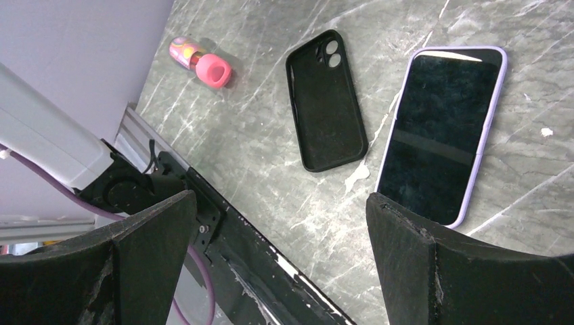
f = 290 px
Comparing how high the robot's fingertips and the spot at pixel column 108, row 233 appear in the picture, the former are higher.
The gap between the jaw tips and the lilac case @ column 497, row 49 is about 0.21m.
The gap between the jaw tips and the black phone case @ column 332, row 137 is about 0.18m.
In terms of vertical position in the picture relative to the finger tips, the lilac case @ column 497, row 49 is further up.
